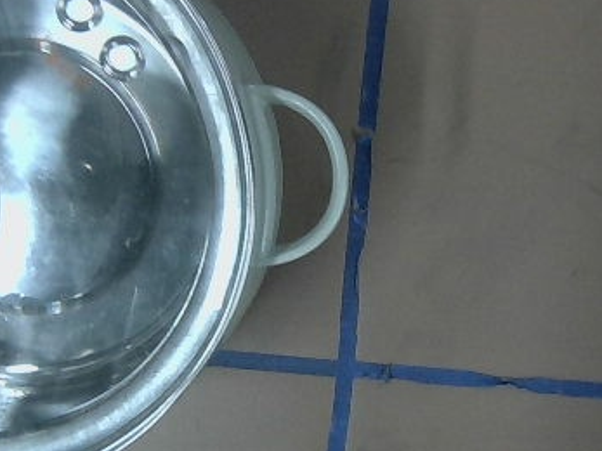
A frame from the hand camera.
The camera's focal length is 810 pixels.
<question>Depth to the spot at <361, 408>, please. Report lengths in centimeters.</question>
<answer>around 45.4cm</answer>
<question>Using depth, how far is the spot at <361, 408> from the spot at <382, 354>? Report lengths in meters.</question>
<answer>around 0.034m</answer>
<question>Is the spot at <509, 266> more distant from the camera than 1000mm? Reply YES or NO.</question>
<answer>NO</answer>
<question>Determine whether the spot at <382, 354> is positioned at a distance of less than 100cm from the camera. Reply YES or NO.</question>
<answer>YES</answer>
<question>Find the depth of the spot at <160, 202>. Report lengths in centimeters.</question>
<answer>around 39.8cm</answer>
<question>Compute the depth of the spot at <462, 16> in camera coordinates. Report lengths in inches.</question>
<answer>around 16.9in</answer>
